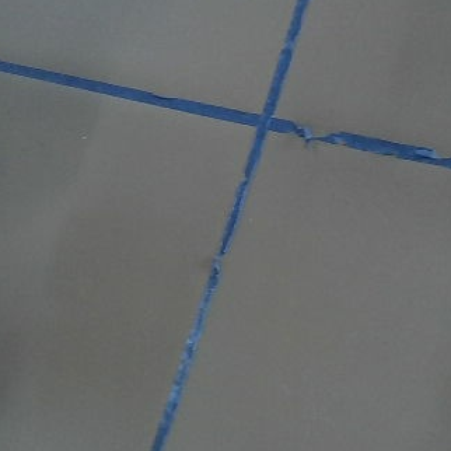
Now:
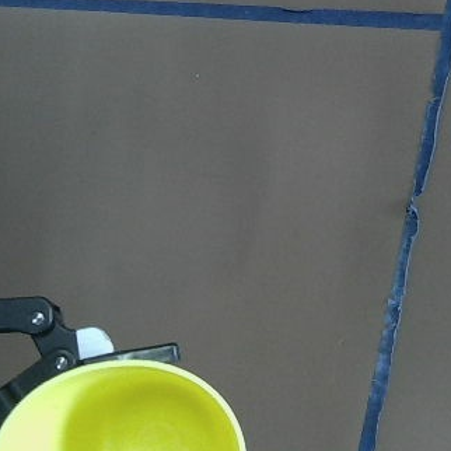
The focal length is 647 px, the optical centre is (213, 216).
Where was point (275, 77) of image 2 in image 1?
[138, 147]
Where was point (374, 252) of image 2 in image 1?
[183, 298]
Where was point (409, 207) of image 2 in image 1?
[214, 265]
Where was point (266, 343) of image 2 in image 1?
[93, 365]
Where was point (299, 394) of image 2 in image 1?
[109, 412]
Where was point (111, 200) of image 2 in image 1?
[3, 230]
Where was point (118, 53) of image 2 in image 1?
[32, 112]
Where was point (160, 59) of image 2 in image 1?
[60, 120]
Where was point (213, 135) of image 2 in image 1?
[87, 186]
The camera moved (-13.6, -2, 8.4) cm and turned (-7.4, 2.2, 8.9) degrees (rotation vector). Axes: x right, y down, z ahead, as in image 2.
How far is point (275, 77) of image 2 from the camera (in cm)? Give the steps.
In image 1: (138, 147)
Lens distortion: small
Corrected for the turn = (138, 147) rotated by (7.4, -2.2, -8.9) degrees = (94, 75)
Disparity in x = 94 − 275 = -181 px
Pixels from centre = 94 − 213 = -119 px
Depth = (focal length × move right − pixels from centre × move ahead) ÷ disparity = (647 × (-13.6) − (-119) × 8.4) ÷ (-181) = (-8799.2 − (-999.6)) ÷ (-181) = -7799.6 ÷ (-181) = 43.1 cm
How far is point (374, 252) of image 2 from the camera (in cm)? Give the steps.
In image 1: (183, 298)
Lens distortion: small
Corrected for the turn = (183, 298) rotated by (7.4, -2.2, -8.9) degrees = (165, 220)
Disparity in x = 165 − 374 = -209 px
Pixels from centre = 165 − 213 = -48 px
Depth = (focal length × move right − pixels from centre × move ahead) ÷ disparity = (647 × (-13.6) − (-48) × 8.4) ÷ (-209) = (-8799.2 − (-403.2)) ÷ (-209) = -8396 ÷ (-209) = 40.2 cm
